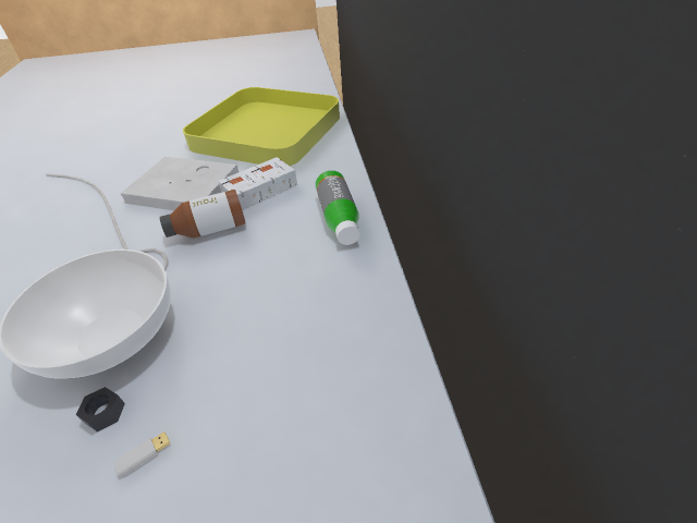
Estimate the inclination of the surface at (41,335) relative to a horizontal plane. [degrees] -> 44
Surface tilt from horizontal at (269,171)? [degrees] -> 0
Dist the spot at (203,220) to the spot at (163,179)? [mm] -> 174
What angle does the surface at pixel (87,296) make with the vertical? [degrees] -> 52
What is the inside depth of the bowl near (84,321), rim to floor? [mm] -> 56
